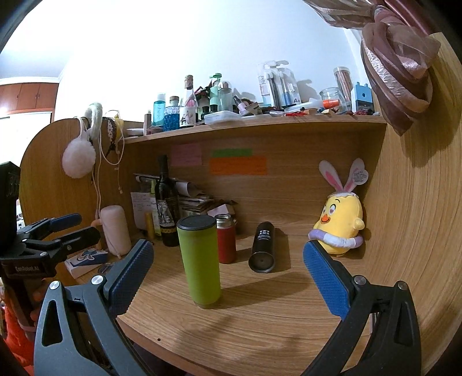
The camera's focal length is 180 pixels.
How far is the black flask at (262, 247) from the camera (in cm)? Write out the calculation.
Real size ≈ 5.7 cm
Edges: (251, 247), (274, 247)
Apparent size = 274 − 251 = 23 px
Distance from the camera = focal length × real size ÷ apparent size = 180 × 5.7 ÷ 23 = 44.6 cm
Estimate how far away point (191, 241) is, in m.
0.260
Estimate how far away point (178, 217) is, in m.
0.569
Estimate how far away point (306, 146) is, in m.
0.520
